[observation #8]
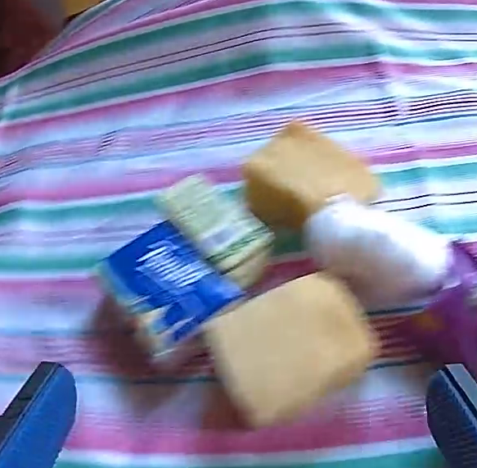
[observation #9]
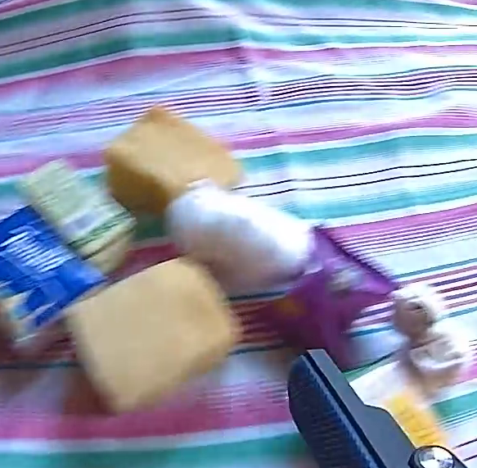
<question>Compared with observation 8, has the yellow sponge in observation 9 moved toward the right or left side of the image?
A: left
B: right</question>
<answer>A: left</answer>
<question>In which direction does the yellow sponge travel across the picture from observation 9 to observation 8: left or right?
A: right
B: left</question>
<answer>A: right</answer>
